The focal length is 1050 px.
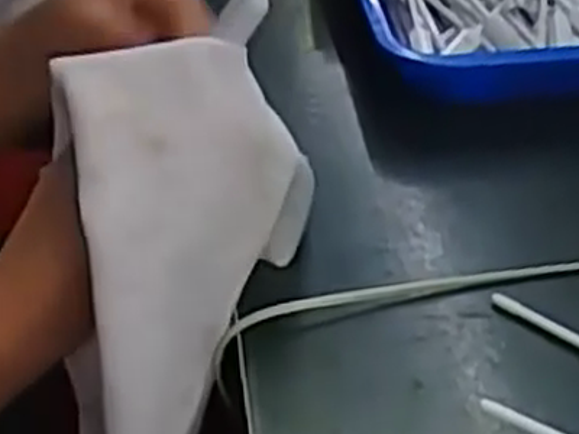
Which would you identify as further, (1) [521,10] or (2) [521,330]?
(1) [521,10]

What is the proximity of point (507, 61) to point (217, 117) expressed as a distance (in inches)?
9.21

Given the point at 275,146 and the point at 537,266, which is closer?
the point at 275,146

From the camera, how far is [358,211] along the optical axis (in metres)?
0.567

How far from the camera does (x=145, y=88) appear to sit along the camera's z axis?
17.25 inches

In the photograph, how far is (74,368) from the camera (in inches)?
20.77

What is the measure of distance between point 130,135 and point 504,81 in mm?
271

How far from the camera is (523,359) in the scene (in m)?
0.469

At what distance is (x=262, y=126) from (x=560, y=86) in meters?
0.254

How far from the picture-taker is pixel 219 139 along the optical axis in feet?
1.453

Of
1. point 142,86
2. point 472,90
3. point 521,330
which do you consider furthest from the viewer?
point 472,90

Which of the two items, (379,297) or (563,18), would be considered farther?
(563,18)

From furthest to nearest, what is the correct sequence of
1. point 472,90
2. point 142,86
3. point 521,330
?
point 472,90, point 521,330, point 142,86

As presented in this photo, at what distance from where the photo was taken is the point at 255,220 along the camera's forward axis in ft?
1.503

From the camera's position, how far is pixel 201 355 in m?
0.485

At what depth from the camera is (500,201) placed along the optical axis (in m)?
0.568

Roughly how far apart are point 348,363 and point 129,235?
0.126 metres

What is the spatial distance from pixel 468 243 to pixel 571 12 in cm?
20.4

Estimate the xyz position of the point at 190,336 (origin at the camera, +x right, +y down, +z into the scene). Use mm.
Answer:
(-43, 52, 472)

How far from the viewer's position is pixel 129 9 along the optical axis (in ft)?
1.774

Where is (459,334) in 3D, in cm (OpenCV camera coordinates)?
(7.8, 5.4, 48.2)

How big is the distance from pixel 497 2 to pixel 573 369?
29.6cm

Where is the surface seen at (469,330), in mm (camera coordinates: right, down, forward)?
(83, 53, 485)
